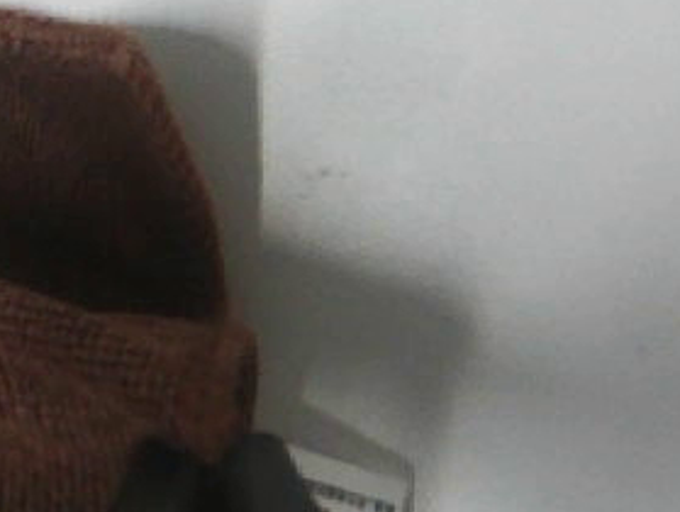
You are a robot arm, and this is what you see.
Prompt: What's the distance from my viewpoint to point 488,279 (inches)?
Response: 5.9

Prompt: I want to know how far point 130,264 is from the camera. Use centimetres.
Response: 15.4

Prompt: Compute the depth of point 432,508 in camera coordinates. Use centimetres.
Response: 15.4

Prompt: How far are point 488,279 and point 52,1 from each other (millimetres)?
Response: 70

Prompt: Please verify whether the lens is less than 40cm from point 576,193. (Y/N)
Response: Y.

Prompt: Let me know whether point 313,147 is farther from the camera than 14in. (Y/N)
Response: N.

